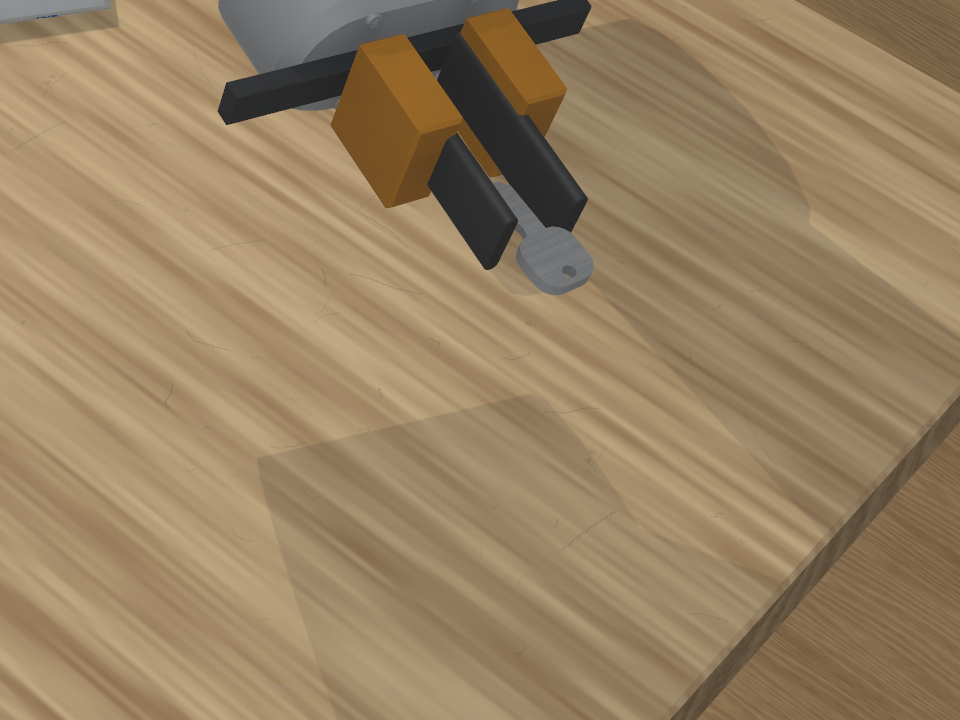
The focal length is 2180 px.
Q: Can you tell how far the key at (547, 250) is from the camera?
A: 0.585 m
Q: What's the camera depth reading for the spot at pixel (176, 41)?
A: 0.857 m
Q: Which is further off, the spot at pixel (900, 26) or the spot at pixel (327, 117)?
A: the spot at pixel (900, 26)
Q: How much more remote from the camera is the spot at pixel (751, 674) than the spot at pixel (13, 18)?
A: 0.785 m
